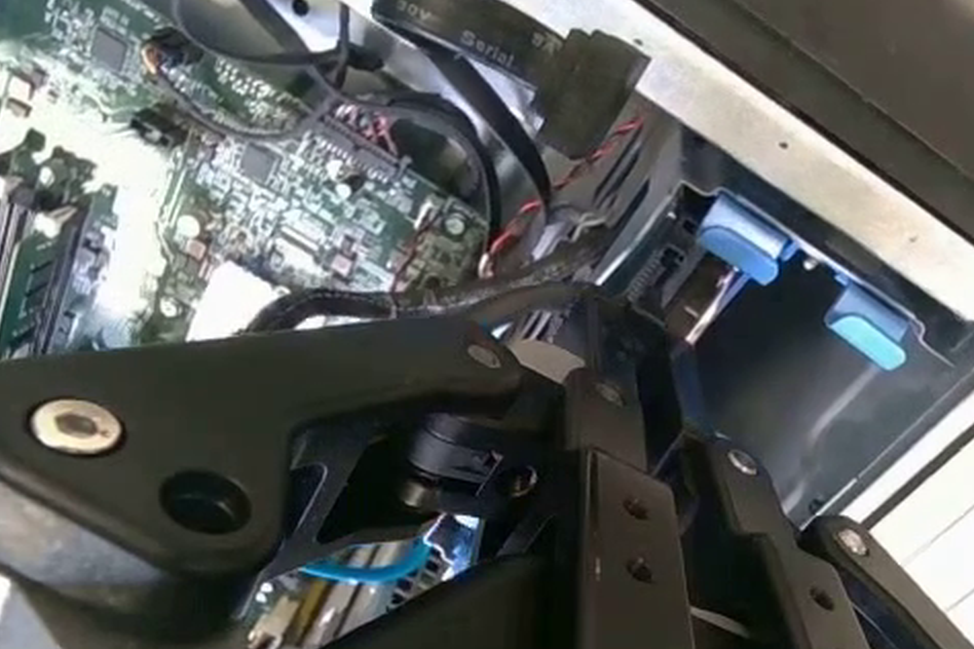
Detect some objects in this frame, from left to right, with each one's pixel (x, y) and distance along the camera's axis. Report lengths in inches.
1. black cable: [198, 111], 11.1 in
2. blue cable: [409, 565], 10.1 in
3. black cable: [436, 113], 10.8 in
4. blue plastic latch: [730, 231], 5.8 in
5. blue plastic latch: [866, 323], 6.0 in

